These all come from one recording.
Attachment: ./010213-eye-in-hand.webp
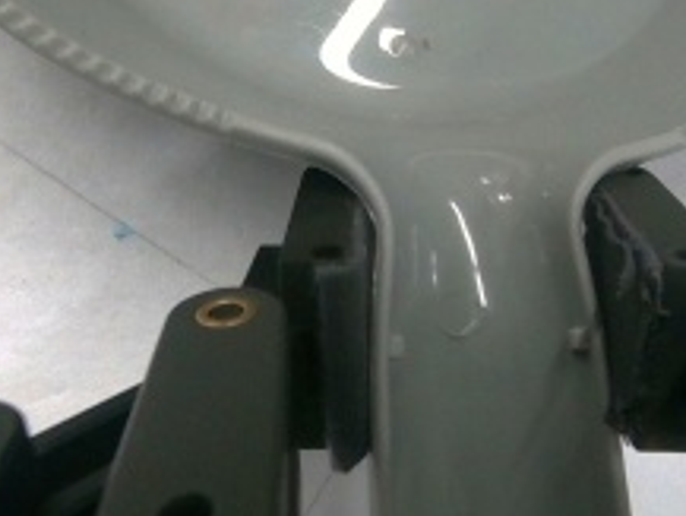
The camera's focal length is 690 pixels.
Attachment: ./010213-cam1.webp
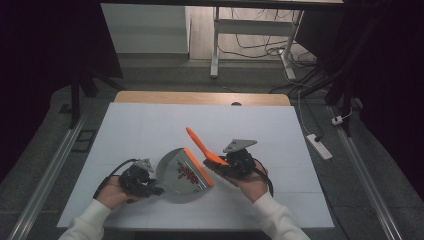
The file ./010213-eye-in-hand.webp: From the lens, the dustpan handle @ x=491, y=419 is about 0.081 m away.
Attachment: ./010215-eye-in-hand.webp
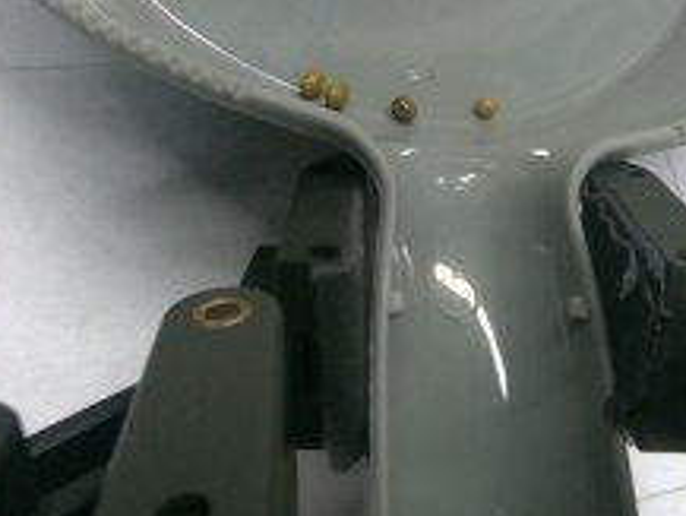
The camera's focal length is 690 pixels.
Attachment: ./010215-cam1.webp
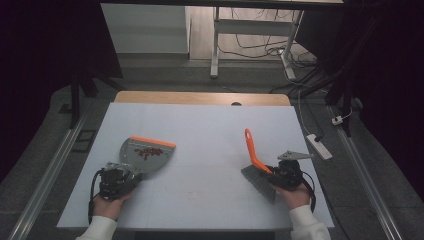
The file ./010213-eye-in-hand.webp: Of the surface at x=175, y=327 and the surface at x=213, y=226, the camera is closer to the surface at x=175, y=327.
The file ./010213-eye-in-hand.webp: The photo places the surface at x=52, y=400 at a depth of 0.111 m.
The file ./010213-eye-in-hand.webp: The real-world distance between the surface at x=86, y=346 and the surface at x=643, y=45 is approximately 0.107 m.
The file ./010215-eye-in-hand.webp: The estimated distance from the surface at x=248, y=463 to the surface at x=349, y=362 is 0.024 m.
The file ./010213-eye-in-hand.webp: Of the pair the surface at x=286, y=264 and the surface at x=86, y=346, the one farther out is the surface at x=86, y=346.
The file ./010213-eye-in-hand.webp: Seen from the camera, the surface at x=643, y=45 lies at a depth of 0.118 m.
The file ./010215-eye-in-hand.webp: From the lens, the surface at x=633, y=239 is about 0.075 m away.
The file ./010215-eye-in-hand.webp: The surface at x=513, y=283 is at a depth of 0.087 m.
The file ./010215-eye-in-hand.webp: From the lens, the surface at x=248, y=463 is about 0.053 m away.
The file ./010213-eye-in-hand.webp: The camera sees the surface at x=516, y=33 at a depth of 0.121 m.
